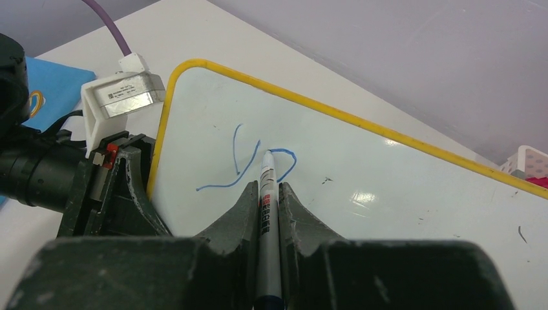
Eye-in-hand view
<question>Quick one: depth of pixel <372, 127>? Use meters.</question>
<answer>0.198 meters.</answer>
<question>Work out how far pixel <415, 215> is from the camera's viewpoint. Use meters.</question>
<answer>Roughly 0.206 meters.</answer>
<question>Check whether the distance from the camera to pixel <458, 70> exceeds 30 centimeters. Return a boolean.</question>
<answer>true</answer>
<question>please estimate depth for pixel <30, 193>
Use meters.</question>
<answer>It's 0.209 meters away.</answer>
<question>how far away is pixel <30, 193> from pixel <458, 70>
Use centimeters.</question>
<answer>Best guess: 59.7 centimeters.</answer>
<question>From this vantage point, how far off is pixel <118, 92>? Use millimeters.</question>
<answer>It's about 202 millimeters away.</answer>
